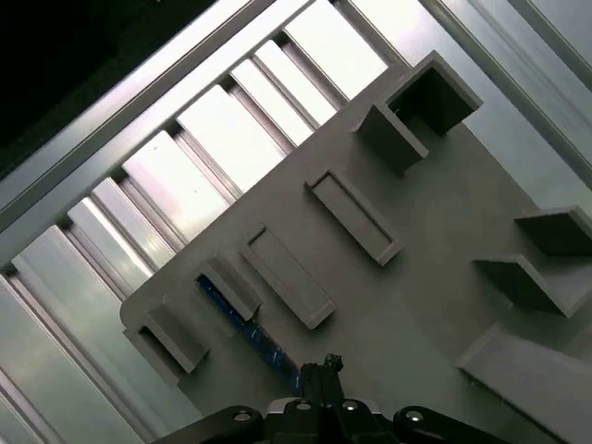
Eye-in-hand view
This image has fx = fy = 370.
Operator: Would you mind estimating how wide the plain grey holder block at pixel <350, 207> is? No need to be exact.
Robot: 0.02 meters
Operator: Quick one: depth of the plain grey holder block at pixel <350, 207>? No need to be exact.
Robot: 0.19 meters
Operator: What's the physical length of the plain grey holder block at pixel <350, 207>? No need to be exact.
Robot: 0.05 meters
